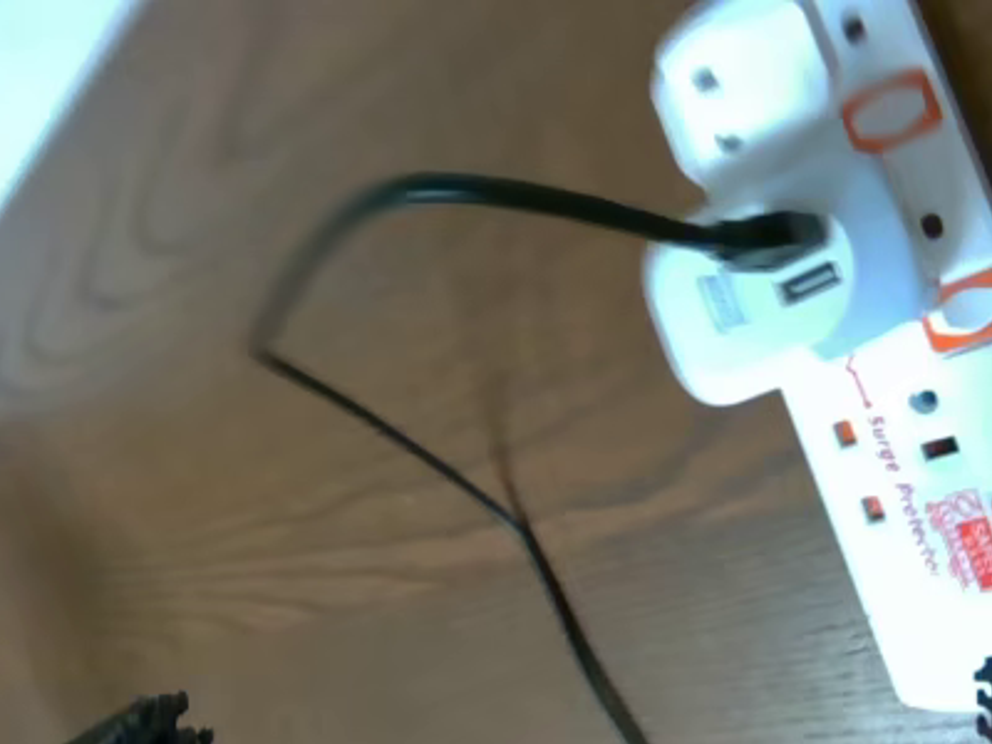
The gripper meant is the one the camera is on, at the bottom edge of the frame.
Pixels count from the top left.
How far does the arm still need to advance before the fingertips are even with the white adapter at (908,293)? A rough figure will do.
11 centimetres

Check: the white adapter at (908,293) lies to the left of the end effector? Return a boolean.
False

